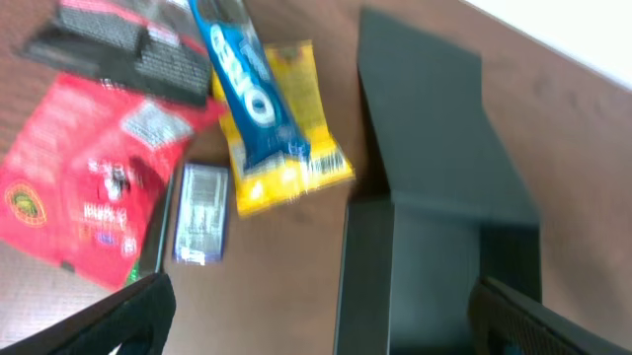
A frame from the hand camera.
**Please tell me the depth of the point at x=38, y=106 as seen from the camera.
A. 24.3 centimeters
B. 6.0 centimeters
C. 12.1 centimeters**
A.

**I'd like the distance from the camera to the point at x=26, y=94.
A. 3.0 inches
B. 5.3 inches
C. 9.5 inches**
C.

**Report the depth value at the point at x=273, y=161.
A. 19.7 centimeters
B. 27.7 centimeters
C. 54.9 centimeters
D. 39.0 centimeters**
B.

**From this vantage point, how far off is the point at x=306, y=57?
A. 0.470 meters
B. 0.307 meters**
B.

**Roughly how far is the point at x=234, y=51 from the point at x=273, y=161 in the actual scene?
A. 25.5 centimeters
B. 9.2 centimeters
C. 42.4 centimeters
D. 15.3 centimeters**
B.

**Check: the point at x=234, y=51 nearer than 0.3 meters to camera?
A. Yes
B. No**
A.

